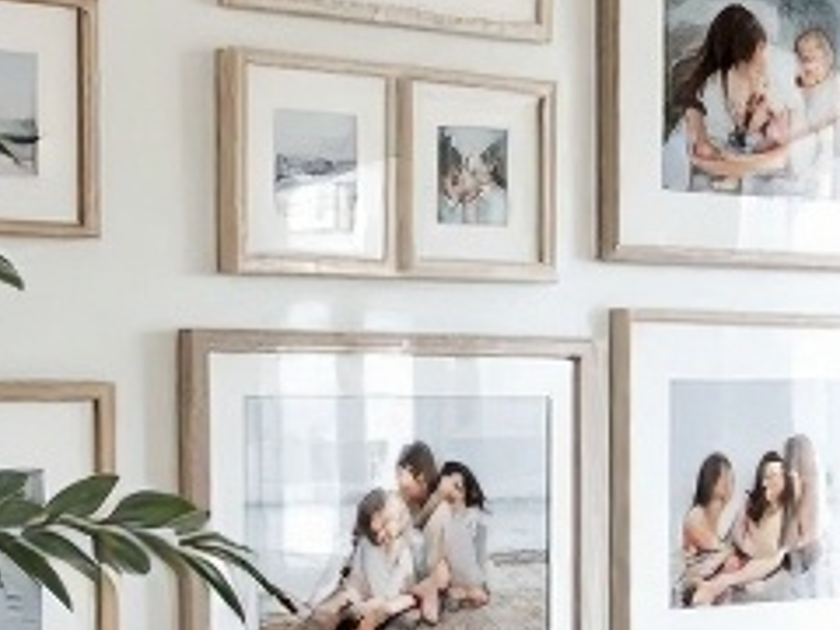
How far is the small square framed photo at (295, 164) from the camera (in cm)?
377.1
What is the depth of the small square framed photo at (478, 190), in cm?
399.8
